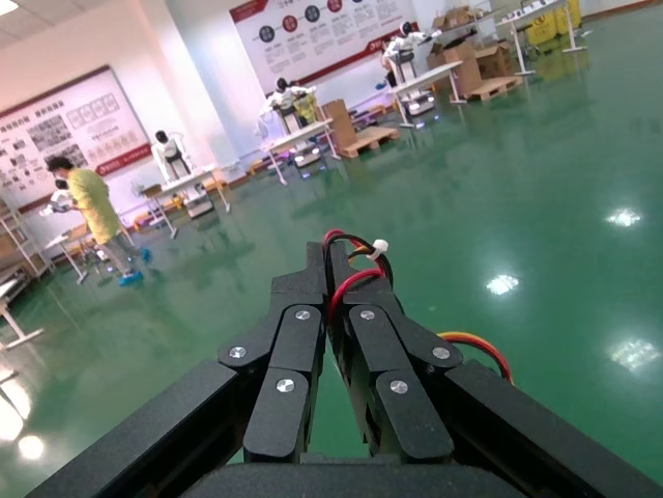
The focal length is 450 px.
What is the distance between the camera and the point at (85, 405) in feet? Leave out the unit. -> 10.5
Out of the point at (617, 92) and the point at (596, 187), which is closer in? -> point at (596, 187)
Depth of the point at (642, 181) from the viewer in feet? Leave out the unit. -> 9.3
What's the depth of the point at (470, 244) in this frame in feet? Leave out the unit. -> 9.8
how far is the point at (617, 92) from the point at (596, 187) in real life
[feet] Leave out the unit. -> 5.0
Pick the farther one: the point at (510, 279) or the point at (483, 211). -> point at (483, 211)
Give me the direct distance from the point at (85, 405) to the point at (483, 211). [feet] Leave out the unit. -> 10.6
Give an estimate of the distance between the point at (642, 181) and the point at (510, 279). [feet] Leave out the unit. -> 3.6
